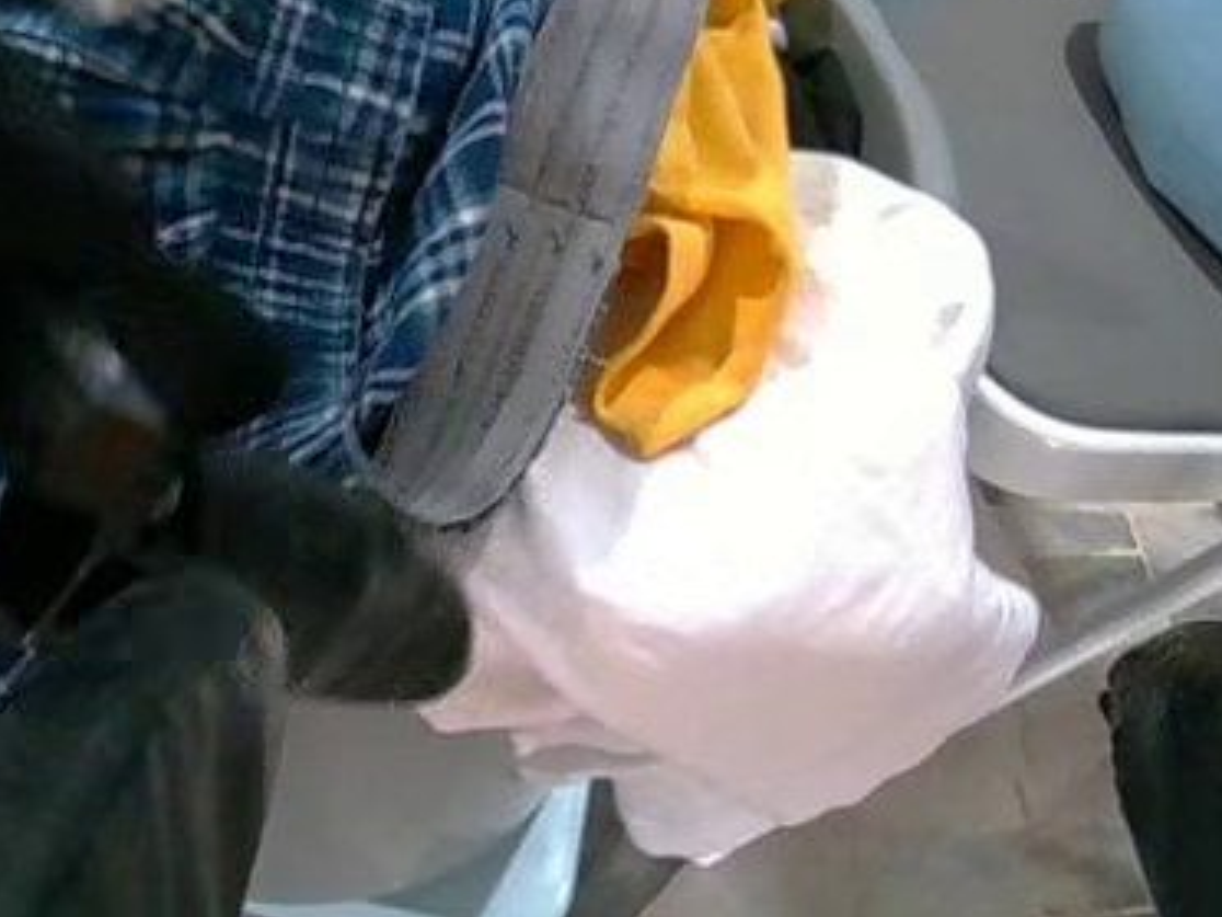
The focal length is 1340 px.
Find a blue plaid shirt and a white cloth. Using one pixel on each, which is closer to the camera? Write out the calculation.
Blue plaid shirt: pixel (300, 106), depth ≈ 23.3 cm
White cloth: pixel (753, 622), depth ≈ 27.4 cm
Depths: 23.3 < 27.4
Answer: blue plaid shirt
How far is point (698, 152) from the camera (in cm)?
30.4
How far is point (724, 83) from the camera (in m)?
0.32
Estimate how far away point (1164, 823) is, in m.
0.10
